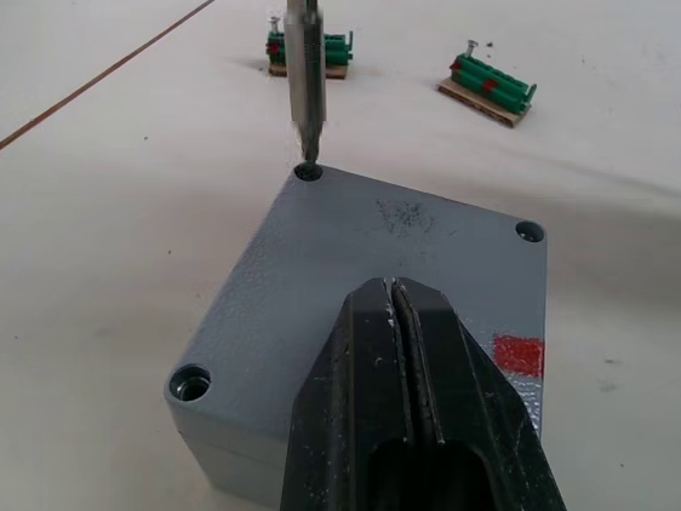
Input: How far from pixel (476, 280) is pixel (462, 177)? (in cm)
Output: 12.2 centimeters.
Input: Which has the larger distance to the camera, the lid at (379, 257) or pixel (617, 127)?
Output: Pixel (617, 127).
Input: What is the true 3D distance from the lid at (379, 257) to pixel (617, 127)? (in cm)
Output: 22.3 centimeters.
Input: Order pixel (658, 185) and pixel (263, 38) by distance to the camera: which is closest?
Output: Pixel (658, 185).
